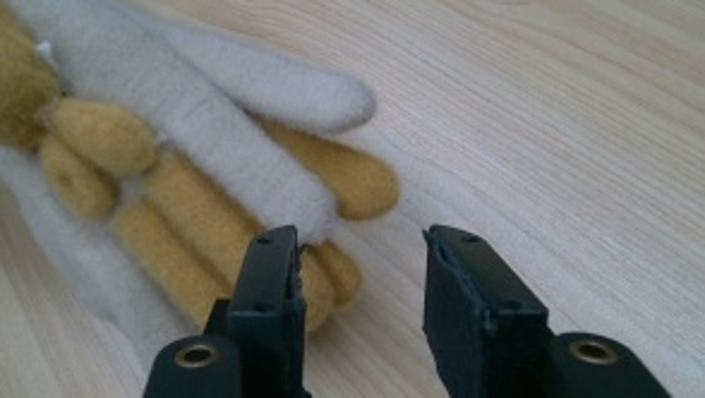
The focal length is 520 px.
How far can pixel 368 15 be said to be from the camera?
10.99 inches

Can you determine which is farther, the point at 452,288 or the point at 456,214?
the point at 456,214

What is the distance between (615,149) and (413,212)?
8.3cm

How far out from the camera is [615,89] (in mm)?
229

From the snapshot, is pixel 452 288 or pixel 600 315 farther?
pixel 600 315

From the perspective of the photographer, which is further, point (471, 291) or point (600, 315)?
point (600, 315)

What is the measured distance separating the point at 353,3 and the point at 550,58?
0.349 ft

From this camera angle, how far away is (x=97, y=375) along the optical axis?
20.0 cm

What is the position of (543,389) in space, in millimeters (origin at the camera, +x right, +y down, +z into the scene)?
(26, 26, 71)

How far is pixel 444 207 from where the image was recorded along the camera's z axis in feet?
0.70

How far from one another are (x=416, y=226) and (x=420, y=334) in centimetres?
4.4

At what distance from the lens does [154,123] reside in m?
0.16

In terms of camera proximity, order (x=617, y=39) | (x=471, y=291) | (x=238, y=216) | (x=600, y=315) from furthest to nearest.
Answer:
(x=617, y=39), (x=600, y=315), (x=238, y=216), (x=471, y=291)

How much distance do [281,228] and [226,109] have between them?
6.5cm

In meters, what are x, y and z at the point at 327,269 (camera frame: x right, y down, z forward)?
(-0.008, 0.022, 0.163)

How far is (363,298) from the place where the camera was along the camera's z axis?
0.20m

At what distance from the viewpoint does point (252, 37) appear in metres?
0.29

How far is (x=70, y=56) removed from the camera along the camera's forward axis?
0.498 feet

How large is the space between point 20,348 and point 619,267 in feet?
0.80

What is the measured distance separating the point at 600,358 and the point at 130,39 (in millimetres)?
149

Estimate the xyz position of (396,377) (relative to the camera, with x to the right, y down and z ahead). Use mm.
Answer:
(15, 63, 181)

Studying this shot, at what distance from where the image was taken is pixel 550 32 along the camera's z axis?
9.92 inches

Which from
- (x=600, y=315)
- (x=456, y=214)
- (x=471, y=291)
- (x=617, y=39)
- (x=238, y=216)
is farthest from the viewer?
(x=617, y=39)
